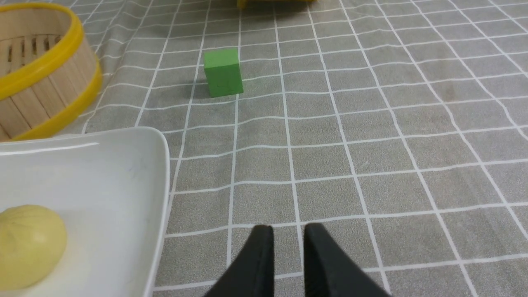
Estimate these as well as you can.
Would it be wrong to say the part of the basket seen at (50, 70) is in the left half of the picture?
no
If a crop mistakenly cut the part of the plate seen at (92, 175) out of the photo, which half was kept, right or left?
right
